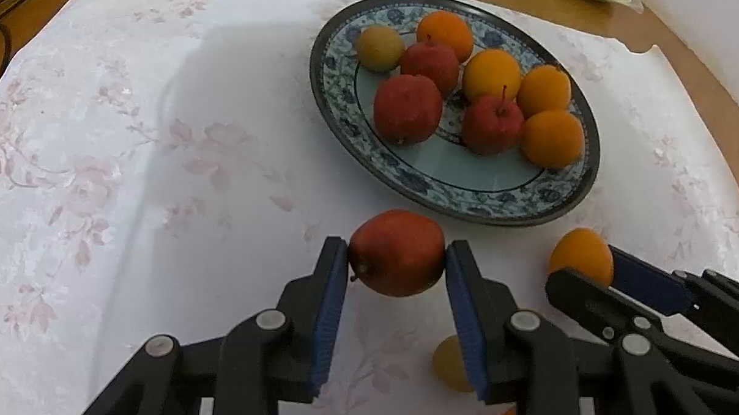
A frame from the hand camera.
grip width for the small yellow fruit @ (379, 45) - 2.5 cm
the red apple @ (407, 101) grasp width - 3.0 cm
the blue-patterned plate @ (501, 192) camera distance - 17.9 cm
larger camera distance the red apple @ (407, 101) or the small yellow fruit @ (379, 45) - the small yellow fruit
